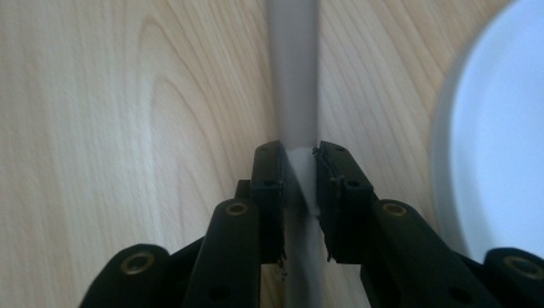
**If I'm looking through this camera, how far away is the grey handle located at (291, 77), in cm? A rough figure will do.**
10

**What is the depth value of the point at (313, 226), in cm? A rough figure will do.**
9

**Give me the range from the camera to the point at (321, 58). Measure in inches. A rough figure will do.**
5

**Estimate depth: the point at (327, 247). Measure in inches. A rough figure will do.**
3

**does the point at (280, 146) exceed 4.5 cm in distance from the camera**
yes

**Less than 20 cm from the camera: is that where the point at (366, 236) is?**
yes

